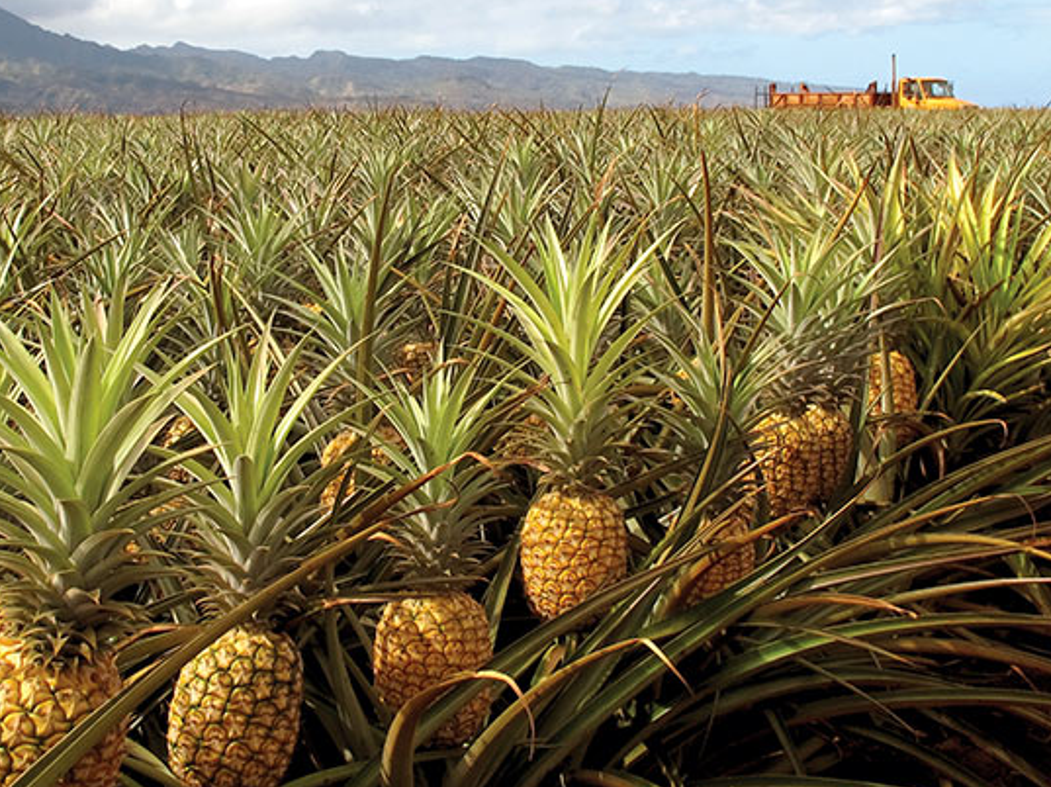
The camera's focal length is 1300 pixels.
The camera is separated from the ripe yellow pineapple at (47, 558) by 32.4 in.
